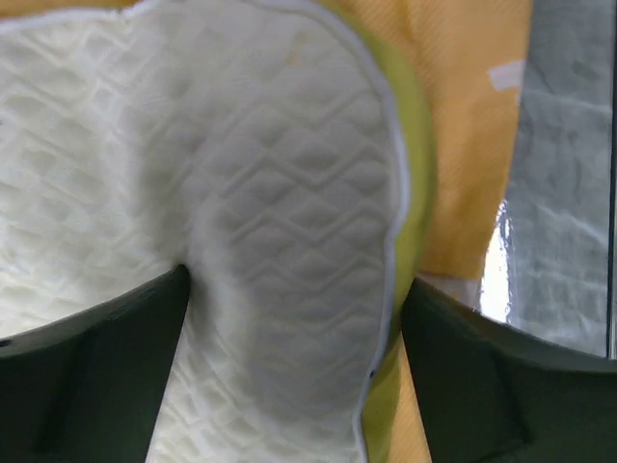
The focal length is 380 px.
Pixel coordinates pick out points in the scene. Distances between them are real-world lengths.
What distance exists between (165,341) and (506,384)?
0.10m

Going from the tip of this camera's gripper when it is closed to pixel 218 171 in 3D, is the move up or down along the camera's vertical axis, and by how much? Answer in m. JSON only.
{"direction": "up", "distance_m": 0.039}

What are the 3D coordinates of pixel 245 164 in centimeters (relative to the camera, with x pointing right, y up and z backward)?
(-2.1, 2.3, -12.8)

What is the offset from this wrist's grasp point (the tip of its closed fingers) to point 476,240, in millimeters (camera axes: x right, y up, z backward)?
(83, 15, -22)

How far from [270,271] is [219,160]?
4.3 centimetres

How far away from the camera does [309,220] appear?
121mm

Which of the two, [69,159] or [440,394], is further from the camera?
[69,159]

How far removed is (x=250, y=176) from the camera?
0.406 ft

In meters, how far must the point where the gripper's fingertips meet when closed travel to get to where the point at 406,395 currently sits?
0.08

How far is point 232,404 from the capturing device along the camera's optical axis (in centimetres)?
13.4

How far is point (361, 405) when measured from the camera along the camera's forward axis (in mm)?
127

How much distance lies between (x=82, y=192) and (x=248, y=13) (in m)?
0.10

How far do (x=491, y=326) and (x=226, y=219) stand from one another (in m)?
0.09

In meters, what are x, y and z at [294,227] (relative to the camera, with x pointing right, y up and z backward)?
(-0.004, 0.002, -0.122)

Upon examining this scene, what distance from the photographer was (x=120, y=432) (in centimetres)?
9.7

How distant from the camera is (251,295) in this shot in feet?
0.42

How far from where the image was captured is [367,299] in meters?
0.12

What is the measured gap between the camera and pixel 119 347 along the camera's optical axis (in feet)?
0.31

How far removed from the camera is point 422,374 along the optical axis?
0.379 ft

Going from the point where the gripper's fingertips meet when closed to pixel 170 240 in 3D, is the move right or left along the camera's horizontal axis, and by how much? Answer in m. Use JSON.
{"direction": "left", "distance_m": 0.044}

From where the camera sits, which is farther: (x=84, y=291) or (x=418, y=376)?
(x=84, y=291)

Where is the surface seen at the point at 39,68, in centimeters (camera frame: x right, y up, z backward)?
(-10.4, 6.4, -14.4)

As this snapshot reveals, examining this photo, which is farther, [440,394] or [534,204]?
[534,204]

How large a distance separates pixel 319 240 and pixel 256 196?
0.99 inches

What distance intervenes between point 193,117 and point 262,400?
112mm
